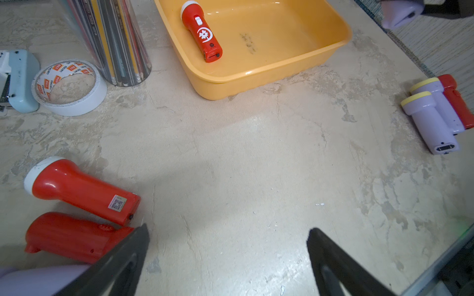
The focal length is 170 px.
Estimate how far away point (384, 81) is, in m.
0.401
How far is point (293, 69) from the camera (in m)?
0.329
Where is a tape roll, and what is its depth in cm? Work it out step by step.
Pixel: (65, 68)
Edge pixels: (53, 63), (84, 113)
Apparent size = sqrt((84 - 53)^2 + (113 - 63)^2) = 59 px
True size: about 9.8 cm
Depth = focal length * true size / apparent size = 170 * 9.8 / 59 = 28.2 cm
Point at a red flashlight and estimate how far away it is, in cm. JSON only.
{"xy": [193, 20], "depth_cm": 32.3}
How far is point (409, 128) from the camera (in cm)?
35.5
